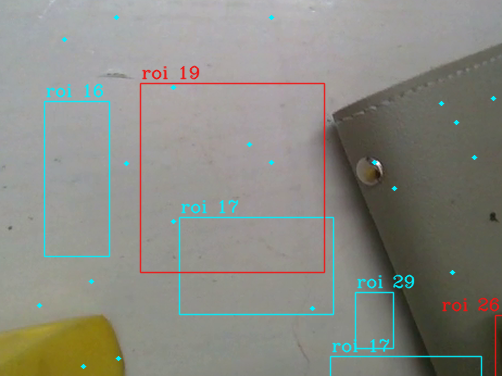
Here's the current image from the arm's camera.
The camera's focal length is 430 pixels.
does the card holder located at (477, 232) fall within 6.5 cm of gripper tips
yep

